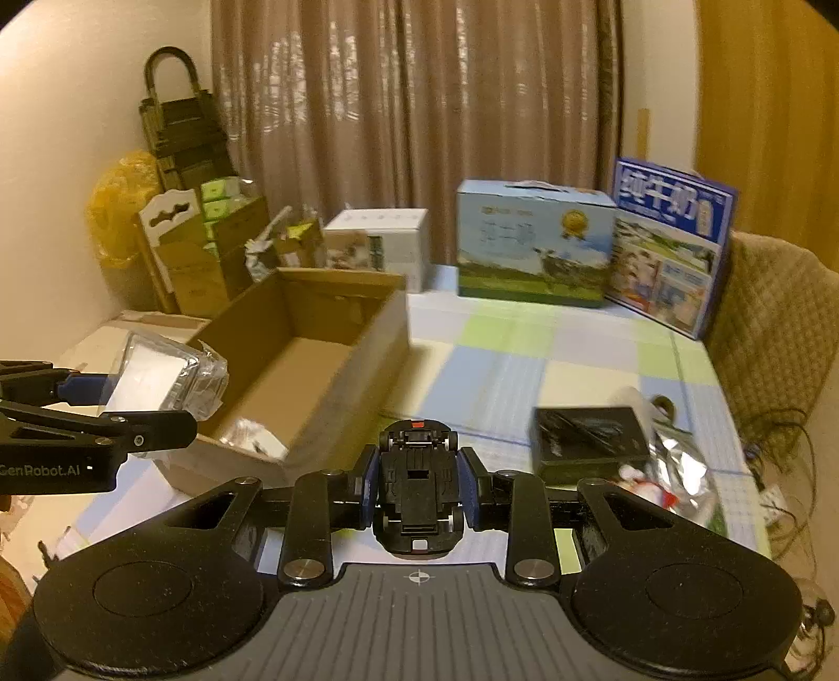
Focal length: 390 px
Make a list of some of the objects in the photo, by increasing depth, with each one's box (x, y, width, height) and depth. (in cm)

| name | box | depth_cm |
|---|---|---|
| silver plastic wrapper | [647, 418, 71, 110] | 35.6 |
| black box | [530, 407, 119, 78] | 38.2 |
| blue milk carton box | [608, 159, 129, 180] | 53.9 |
| open cardboard box | [156, 269, 253, 226] | 59.9 |
| blue milk carton box | [458, 180, 157, 126] | 63.6 |
| white box | [324, 208, 105, 85] | 68.9 |
| yellow plastic bag | [85, 151, 76, 118] | 111.3 |
| open cardboard box | [136, 196, 133, 122] | 117.9 |
| brown curtain | [213, 0, 406, 263] | 144.0 |

